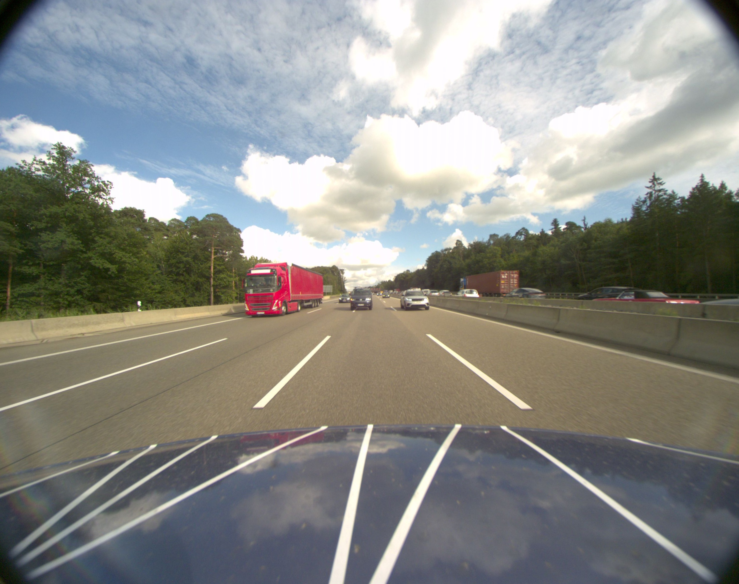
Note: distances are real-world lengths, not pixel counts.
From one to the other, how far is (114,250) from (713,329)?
46.6m

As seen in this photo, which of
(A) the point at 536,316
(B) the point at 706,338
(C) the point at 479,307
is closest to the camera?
(B) the point at 706,338

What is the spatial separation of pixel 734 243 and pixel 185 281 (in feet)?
317

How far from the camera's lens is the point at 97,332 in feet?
39.2

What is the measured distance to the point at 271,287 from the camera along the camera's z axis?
18.0 m

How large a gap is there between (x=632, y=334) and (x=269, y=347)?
9.89m

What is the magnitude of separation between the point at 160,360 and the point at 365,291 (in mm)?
18084

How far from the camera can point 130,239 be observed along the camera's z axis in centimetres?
3948

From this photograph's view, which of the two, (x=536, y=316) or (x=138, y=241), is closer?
(x=536, y=316)

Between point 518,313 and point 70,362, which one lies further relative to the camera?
point 518,313

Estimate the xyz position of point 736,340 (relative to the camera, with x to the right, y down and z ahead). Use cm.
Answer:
(646, 81, 459)

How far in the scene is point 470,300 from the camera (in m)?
20.6

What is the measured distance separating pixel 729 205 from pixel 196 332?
6740cm

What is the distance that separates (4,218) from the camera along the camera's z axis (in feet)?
110

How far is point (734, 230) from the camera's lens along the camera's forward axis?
37.9 m

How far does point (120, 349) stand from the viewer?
862cm

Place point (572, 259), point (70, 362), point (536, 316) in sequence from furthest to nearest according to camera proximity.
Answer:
point (572, 259) → point (536, 316) → point (70, 362)

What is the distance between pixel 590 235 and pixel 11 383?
7917cm

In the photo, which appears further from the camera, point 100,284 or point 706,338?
point 100,284

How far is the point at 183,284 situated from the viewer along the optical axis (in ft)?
176

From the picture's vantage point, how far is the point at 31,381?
544 centimetres

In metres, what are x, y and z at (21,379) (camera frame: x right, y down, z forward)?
(-7.68, 1.85, 5.71)

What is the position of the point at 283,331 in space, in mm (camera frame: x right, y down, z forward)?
(-3996, 1666, 11896)
